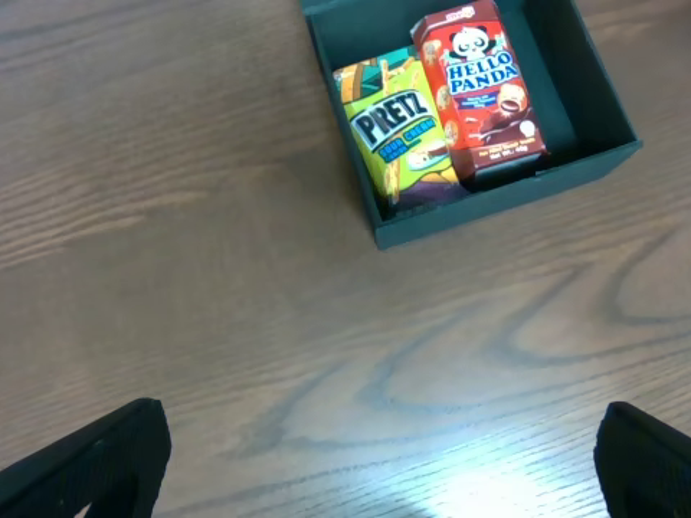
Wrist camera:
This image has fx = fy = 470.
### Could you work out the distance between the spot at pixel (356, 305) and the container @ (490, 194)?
14.5 cm

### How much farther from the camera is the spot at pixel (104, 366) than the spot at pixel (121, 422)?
33.1 cm

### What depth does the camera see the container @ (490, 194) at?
32.5 cm

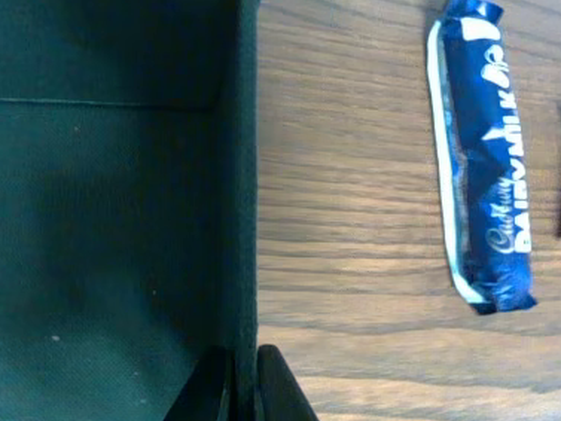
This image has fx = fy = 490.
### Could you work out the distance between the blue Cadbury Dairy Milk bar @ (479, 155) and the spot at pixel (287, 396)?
18.9 cm

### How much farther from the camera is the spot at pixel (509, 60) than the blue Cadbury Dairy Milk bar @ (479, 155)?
3.9 cm

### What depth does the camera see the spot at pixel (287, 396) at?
7.1 cm

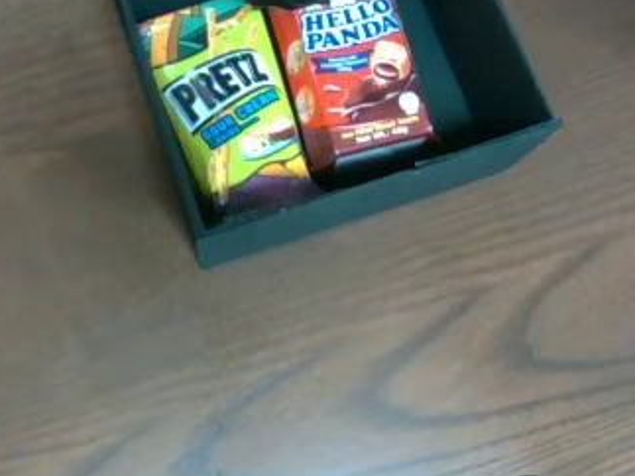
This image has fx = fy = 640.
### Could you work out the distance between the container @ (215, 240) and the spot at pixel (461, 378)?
17.7 cm

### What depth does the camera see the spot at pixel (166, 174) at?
40.9 cm

